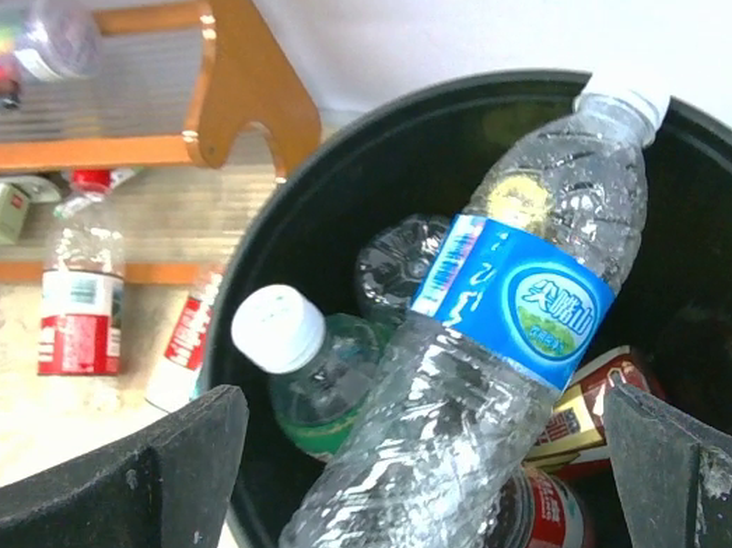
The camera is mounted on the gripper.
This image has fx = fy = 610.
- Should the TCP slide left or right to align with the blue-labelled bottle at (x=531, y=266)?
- I'm going with right.
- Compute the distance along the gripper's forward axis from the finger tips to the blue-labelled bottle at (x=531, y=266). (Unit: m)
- Something like 0.057 m.
